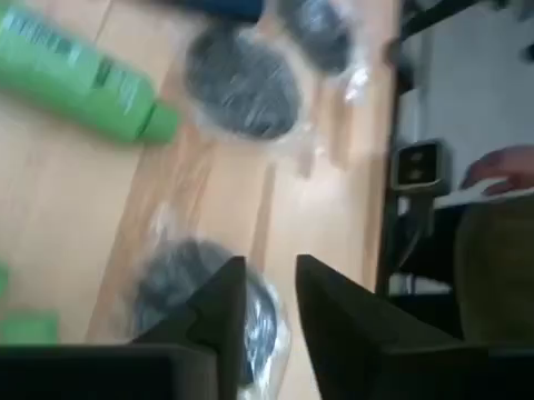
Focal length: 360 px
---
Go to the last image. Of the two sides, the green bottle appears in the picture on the left.
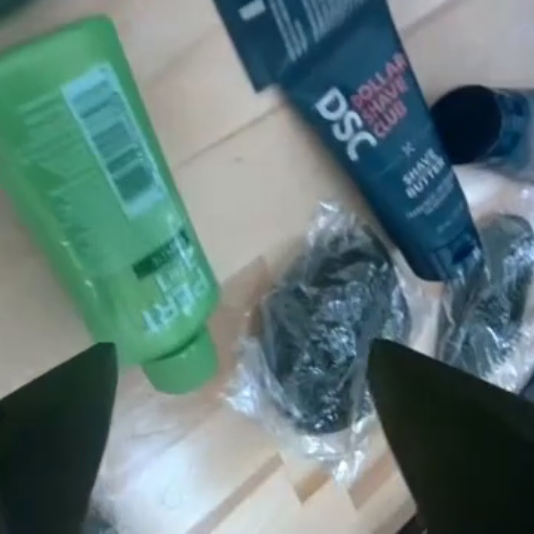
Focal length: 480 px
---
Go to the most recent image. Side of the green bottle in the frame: left.
